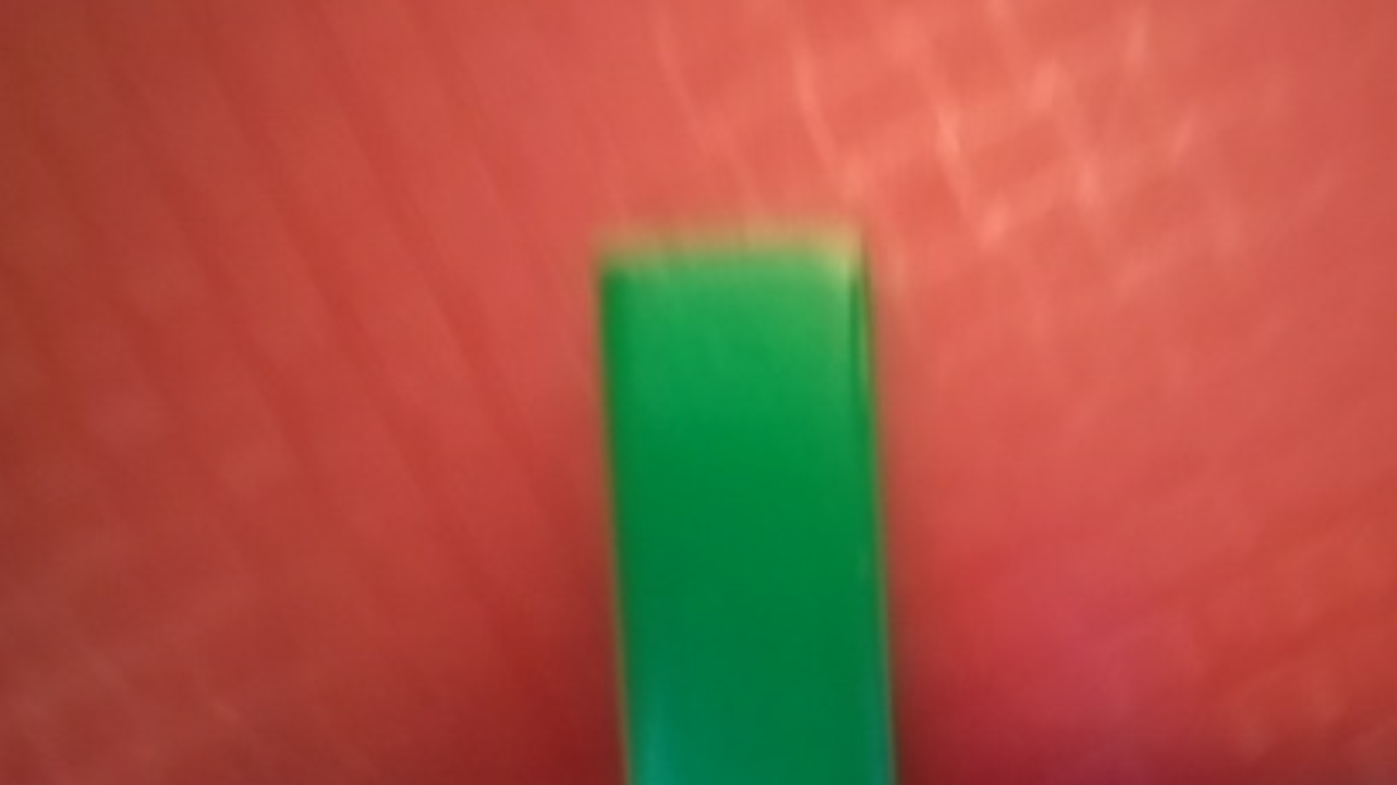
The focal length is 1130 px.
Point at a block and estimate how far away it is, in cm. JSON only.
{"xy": [753, 762], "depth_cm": 7.8}
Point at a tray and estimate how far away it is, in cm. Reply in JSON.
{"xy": [1364, 186], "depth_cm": 9.4}
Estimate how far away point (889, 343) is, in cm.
9.4
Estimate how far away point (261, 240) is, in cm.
9.3
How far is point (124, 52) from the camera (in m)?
0.091
